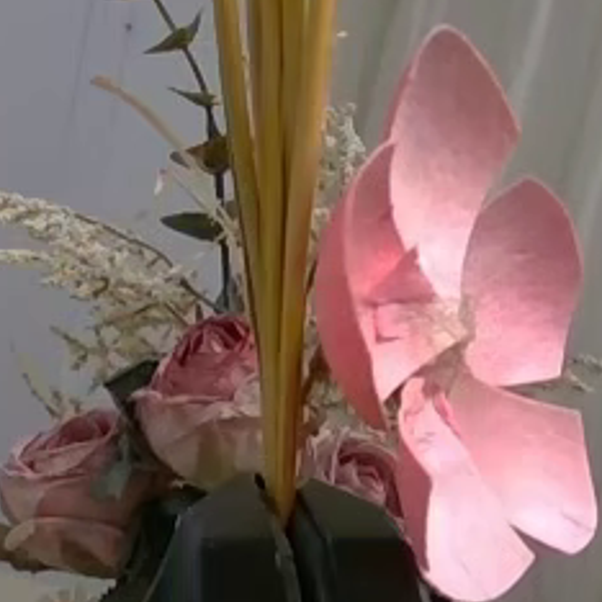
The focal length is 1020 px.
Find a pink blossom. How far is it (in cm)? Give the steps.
Pixel: (443, 281)
Opposite edges: (381, 146), (569, 552)
Span in the image = √((569 - 381)² + (552 - 146)²) = 447 px
Physical span ≈ 4.4 cm
Depth = focal length · physical span / span in the image = 1020 · 4.4 / 447 = 10.0 cm
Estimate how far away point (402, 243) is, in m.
0.095
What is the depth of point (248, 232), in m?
0.092
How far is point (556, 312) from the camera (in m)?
0.117
